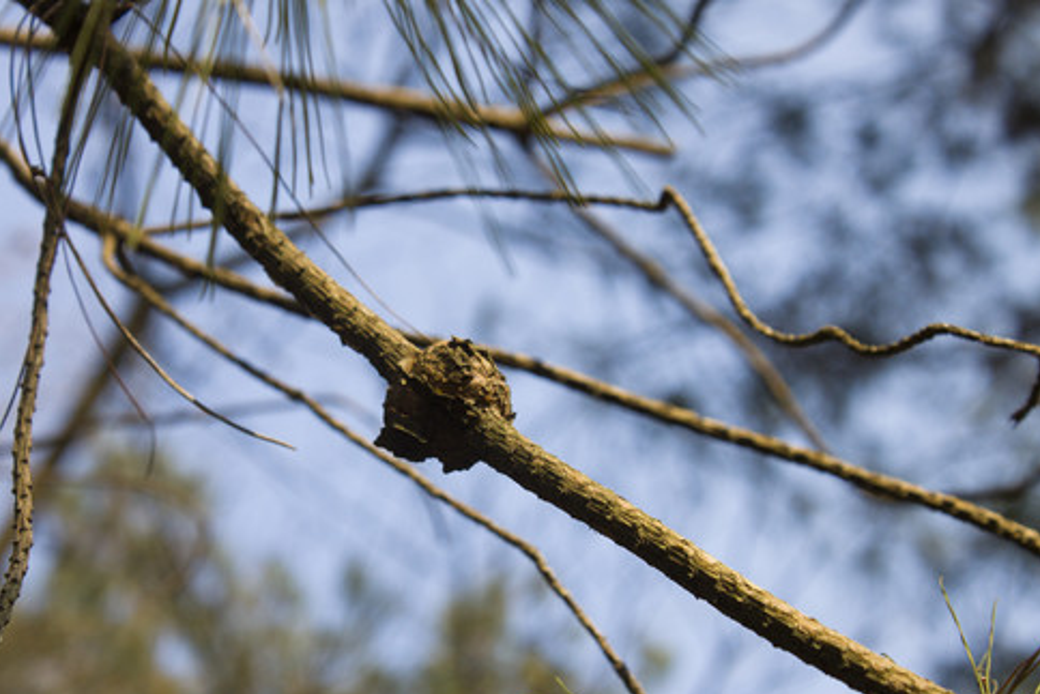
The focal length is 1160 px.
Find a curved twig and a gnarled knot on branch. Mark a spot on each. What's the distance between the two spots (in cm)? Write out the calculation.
Curved twig: at (845, 334), depth ≈ 37.2 cm
Gnarled knot on branch: at (441, 402), depth ≈ 30.7 cm
Difference across the image ≈ 12.9 cm
Depth difference = 37.2 - 30.7 = 6.5 cm
Straight-line distance = √(difference across the image² + depth difference²) = √(12.9² + 6.5²) = 14.4 cm
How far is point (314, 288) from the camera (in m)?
0.312
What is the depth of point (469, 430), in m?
0.305
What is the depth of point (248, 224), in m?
0.319
